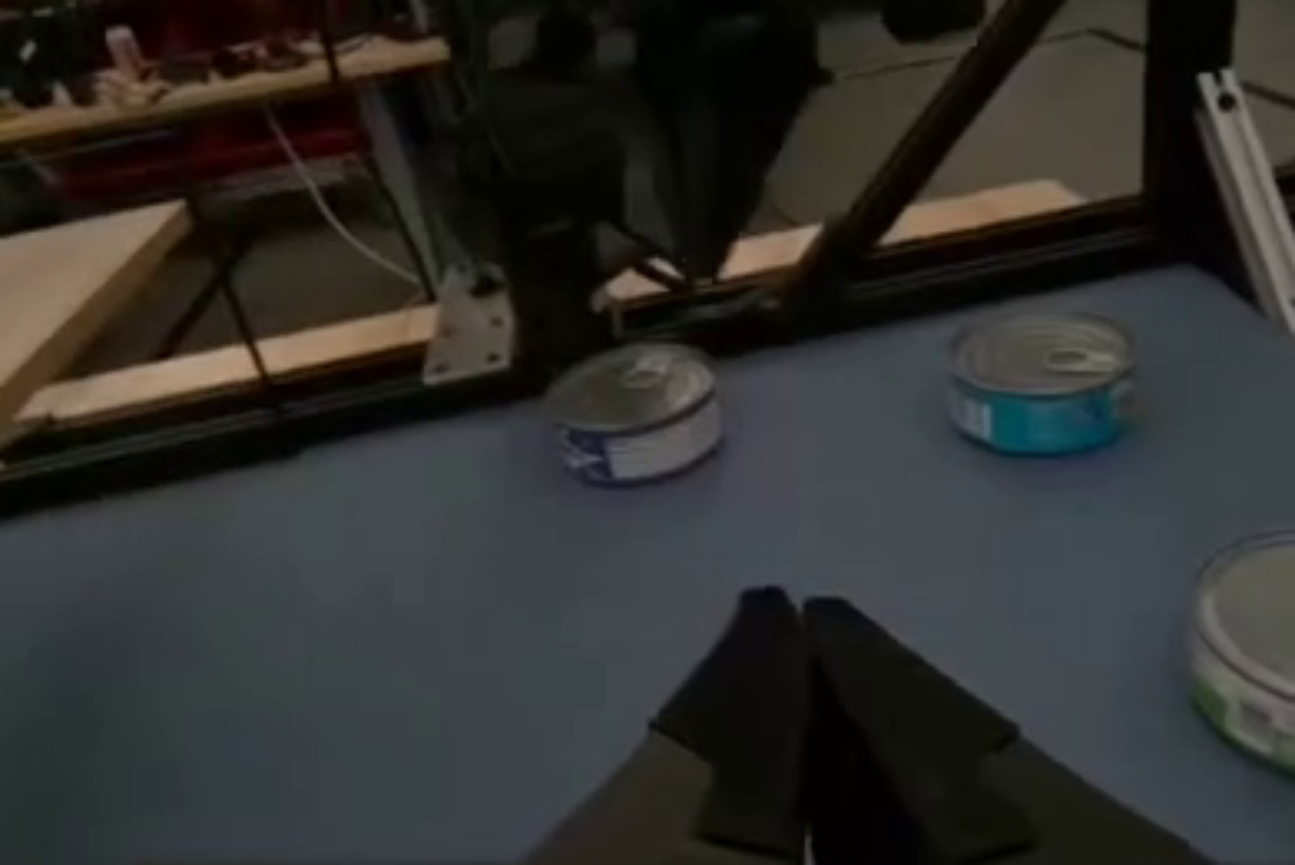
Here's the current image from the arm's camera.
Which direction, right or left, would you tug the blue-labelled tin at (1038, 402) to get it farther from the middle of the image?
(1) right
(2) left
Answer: 1
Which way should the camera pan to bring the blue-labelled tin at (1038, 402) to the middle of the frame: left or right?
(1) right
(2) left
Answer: 1
